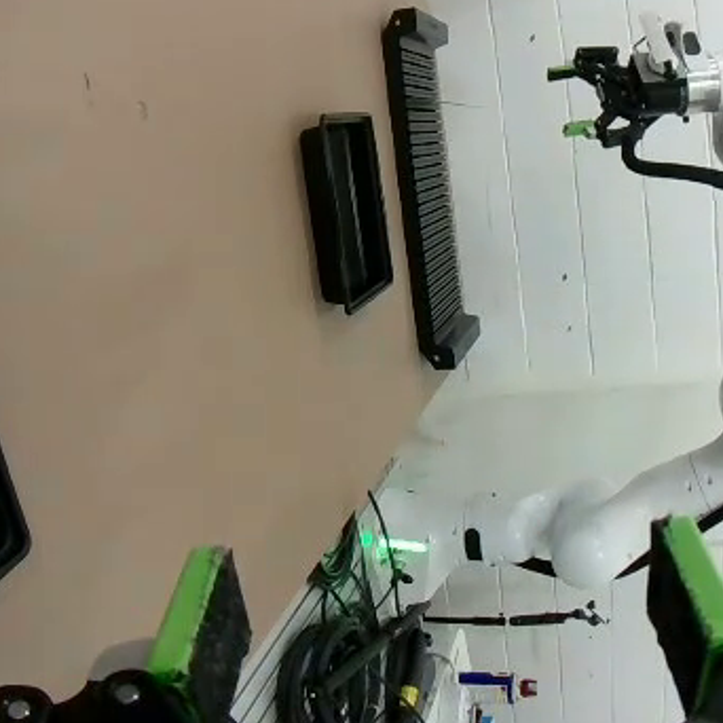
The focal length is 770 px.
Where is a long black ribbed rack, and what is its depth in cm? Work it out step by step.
Pixel: (415, 32)
Edge pixels: (411, 8), (450, 365)
Size in the image = √((450 − 411)² + (365 − 8)²) = 359 px
Actual size ≈ 47.8 cm
Distance = focal length × actual size ÷ size in the image = 770 × 47.8 ÷ 359 = 102.5 cm
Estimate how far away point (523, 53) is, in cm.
201.5
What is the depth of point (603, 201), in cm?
206.4
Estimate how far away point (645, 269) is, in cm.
208.1
